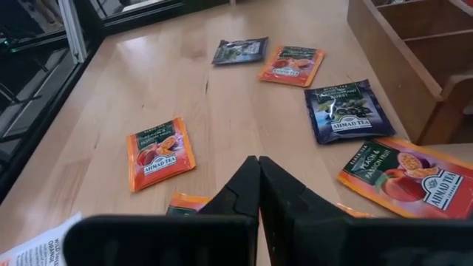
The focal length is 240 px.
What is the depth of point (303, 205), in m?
0.066
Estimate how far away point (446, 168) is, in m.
0.171
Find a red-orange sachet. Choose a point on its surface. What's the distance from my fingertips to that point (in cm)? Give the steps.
Where the fingertips would meet: at (258, 172), depth ≈ 10.9 cm
Red-orange sachet: at (161, 158), depth ≈ 23.8 cm
Forward = object depth - fingertip depth = 23.8 - 10.9 = 12.9 cm
Right of the fingertips ≈ -8.3 cm
Down from the fingertips ≈ 0.8 cm
Total distance = √(forward² + right² + down²) = √(12.9² + (-8.3)² + 0.8²) = 15.4 cm
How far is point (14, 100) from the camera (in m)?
0.410
